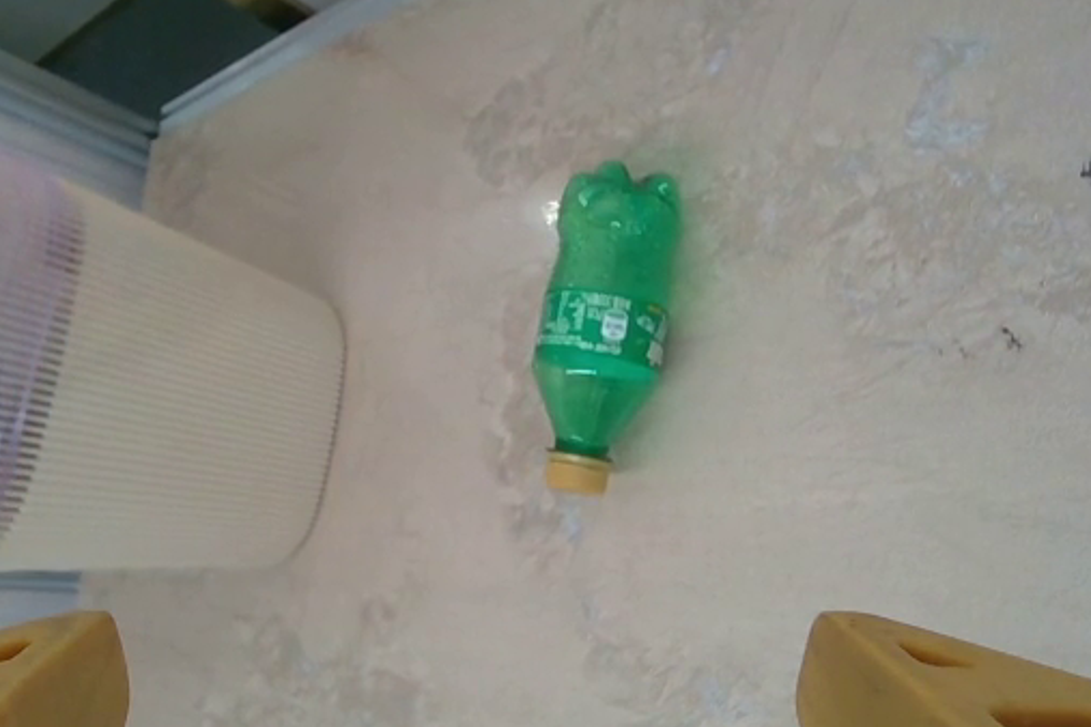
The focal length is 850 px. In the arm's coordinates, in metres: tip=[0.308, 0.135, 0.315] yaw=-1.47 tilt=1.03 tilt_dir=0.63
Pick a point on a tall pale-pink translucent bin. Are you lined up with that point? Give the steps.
Tall pale-pink translucent bin: at (181, 394)
Where the gripper would land if it went straight down: (999, 660)
Gap right in the picture ≈ -0.371 m
Gap up in the picture ≈ 0.148 m
Picture right, in the arm's axes = (cos(yaw), sin(yaw)) = (cos(-1.47), sin(-1.47)) = (0.101, -0.995)
Picture up, in the arm's axes = (-sin(yaw), cos(yaw)) = (0.995, 0.101)
Move = gap right × picture right + gap up × picture up = -0.371 × (0.101, -0.995) + 0.148 × (0.995, 0.101) = (0.110, 0.384) m
New position = tip + move = (0.308, 0.135) + (0.110, 0.384) = (0.418, 0.519) m
Length of the move = √(0.110² + 0.384²) = 0.399 m
Lined up (within 0.02 m)? 0.399 ≥ 0.02, so no
